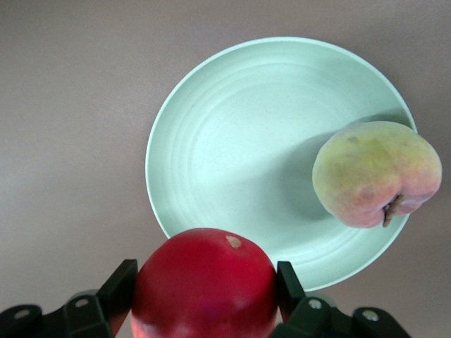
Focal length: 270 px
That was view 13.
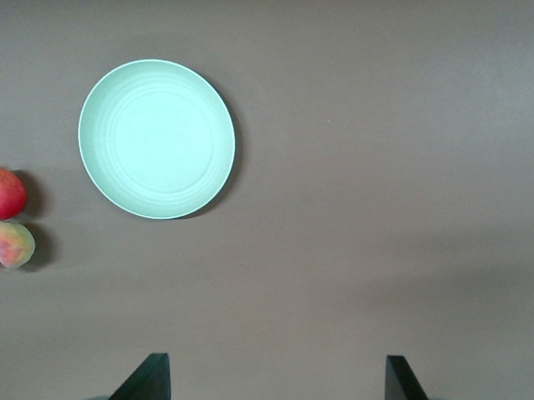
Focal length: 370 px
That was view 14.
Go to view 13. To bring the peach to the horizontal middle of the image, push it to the left.
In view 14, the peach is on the left.
